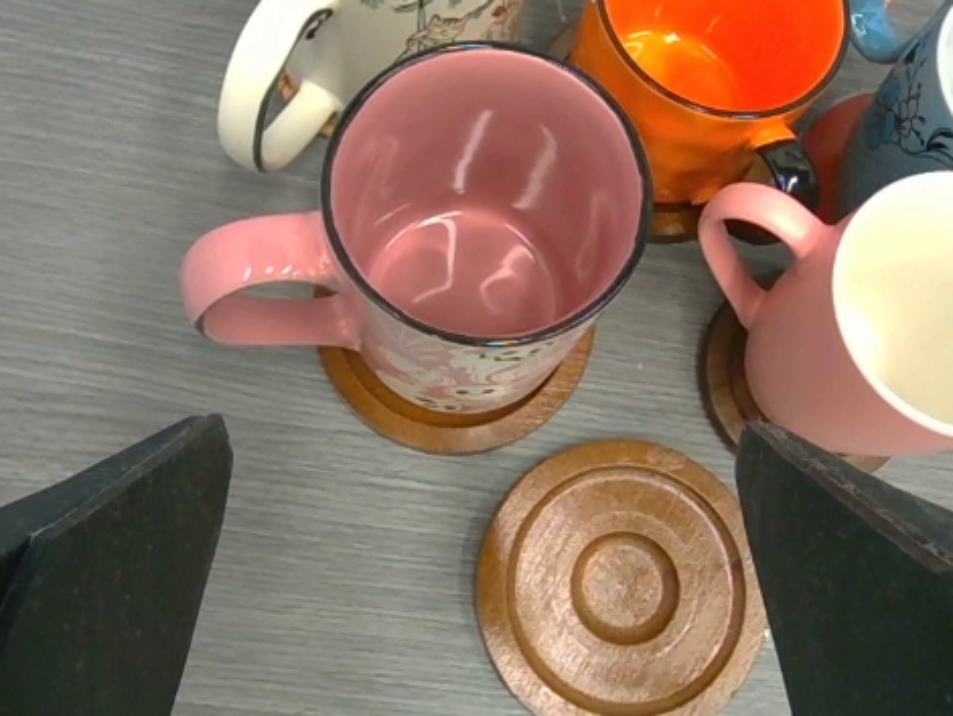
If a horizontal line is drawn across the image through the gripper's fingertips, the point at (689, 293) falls above it.
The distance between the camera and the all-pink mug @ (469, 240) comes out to 34 cm.
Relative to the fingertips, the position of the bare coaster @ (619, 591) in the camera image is lower.
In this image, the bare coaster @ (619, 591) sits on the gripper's right.
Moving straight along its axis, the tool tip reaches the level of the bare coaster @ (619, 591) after 5 cm.
